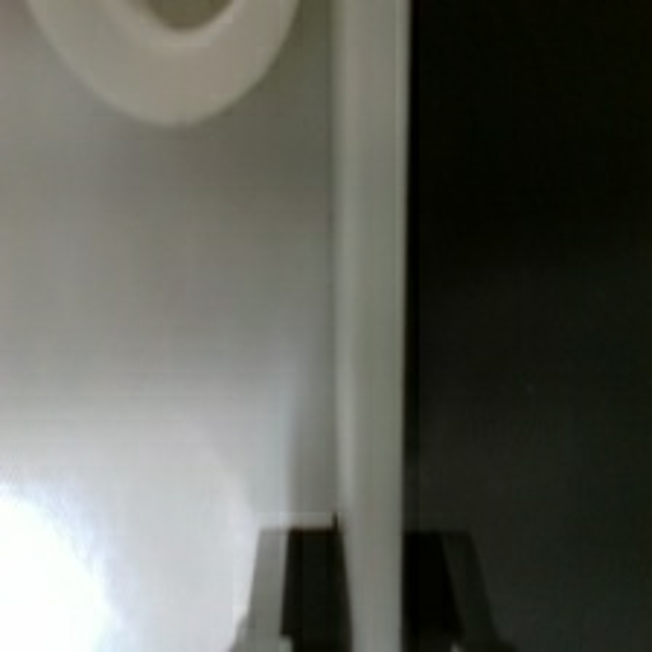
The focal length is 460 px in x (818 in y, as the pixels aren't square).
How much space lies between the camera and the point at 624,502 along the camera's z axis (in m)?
0.110

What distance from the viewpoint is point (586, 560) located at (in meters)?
0.112

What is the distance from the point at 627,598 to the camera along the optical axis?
115 mm

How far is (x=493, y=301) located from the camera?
0.325ft

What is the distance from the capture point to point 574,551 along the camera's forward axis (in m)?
0.111

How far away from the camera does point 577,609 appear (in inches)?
4.50

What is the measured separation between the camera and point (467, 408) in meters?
0.102

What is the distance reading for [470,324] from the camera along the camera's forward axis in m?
0.099

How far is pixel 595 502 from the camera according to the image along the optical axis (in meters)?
0.110

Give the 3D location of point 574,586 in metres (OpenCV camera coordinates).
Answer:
(0.060, 0.037, 0.113)
